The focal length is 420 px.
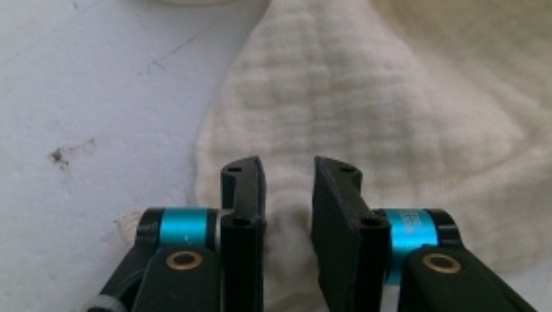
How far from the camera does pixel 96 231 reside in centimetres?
10.4

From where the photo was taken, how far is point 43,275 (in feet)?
0.319

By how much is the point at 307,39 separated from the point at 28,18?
0.095m

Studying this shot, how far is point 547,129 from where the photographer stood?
4.14 inches

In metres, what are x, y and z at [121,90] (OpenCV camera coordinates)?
(-0.047, -0.020, 0.126)

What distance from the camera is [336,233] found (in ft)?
0.261

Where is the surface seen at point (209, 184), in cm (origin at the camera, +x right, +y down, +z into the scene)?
(-1.6, 0.7, 10.3)

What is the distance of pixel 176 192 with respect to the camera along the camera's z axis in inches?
4.40

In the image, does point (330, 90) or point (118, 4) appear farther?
point (118, 4)

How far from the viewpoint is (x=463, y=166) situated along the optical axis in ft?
0.324

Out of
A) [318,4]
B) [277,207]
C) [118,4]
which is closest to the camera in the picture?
[277,207]

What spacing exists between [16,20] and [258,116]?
0.093 m

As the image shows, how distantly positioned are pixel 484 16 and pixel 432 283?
79 mm

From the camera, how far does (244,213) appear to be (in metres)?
0.076

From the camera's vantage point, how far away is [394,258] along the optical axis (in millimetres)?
76

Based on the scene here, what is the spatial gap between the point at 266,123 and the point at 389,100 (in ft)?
0.096

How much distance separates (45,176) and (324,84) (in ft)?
0.255

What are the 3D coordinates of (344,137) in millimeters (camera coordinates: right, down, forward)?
(16, -4, 102)

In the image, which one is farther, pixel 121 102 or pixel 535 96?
pixel 121 102

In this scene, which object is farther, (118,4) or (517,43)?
(118,4)

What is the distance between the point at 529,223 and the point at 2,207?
127mm

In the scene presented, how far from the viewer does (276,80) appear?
109 mm

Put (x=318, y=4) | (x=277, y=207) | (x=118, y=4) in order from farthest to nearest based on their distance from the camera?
(x=118, y=4)
(x=318, y=4)
(x=277, y=207)
